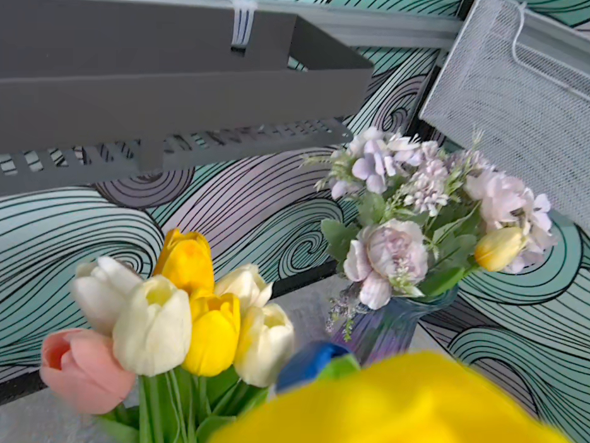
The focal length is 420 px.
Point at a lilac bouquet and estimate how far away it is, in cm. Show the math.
Position in the image: (450, 217)
Edge pixels: (325, 235), (518, 178)
Span in pixels = √((518 - 325)² + (235 - 178)²) = 201 px
True span ≈ 19.8 cm
Distance from the camera = focal length · true span / span in pixels = 420 · 19.8 / 201 = 41.4 cm
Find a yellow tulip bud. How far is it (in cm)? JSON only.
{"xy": [501, 244], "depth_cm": 38.8}
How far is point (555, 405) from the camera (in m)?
0.646
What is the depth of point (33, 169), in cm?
23.9
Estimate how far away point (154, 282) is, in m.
0.179
